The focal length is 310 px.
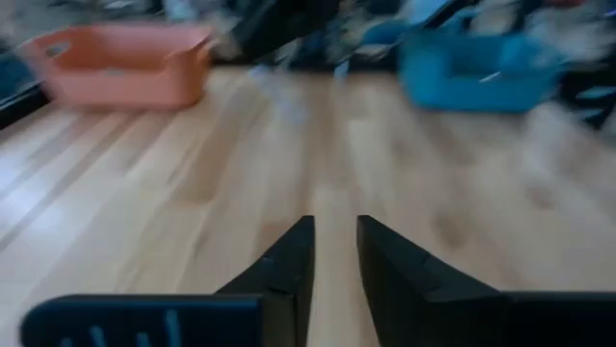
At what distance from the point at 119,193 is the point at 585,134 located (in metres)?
0.537

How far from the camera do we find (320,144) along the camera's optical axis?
0.354 m

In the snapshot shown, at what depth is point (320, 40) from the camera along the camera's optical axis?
0.542 meters

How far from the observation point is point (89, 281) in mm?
202

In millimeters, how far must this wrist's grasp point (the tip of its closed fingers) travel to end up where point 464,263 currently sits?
158

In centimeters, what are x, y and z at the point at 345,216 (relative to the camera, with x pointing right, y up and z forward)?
(2.9, -3.3, 26.0)

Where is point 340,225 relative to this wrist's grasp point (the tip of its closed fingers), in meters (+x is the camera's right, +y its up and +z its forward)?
(0.014, -0.020, 0.142)

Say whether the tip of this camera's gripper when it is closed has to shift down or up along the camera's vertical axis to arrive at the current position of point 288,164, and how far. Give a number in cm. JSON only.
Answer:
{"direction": "up", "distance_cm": 3.1}

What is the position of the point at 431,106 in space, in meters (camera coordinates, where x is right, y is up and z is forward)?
(0.170, 0.098, 0.435)

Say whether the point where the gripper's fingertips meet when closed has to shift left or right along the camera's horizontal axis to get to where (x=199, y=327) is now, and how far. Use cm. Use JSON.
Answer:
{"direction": "left", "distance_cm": 2.3}

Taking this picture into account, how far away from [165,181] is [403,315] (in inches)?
10.82

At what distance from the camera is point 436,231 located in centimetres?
24.8

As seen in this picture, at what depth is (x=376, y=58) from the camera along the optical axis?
1.851 feet

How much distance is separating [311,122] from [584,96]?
1.819 feet

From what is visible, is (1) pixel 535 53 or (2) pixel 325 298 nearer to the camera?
(2) pixel 325 298

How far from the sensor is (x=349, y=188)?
291 millimetres

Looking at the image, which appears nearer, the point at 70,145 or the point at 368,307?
the point at 368,307

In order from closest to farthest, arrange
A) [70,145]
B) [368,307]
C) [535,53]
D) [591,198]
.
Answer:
[368,307]
[591,198]
[70,145]
[535,53]

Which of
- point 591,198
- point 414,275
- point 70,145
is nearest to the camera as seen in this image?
point 414,275

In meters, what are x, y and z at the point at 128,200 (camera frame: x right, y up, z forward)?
(-0.157, -0.021, 0.267)

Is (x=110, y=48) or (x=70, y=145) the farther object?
(x=110, y=48)

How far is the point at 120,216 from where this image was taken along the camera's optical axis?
25.2 cm

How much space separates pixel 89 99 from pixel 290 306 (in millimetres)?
460

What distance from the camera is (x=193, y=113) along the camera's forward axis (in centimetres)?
41.0

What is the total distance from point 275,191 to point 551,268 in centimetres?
22.0

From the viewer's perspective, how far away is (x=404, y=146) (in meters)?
0.355

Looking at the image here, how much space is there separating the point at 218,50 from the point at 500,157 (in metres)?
0.485
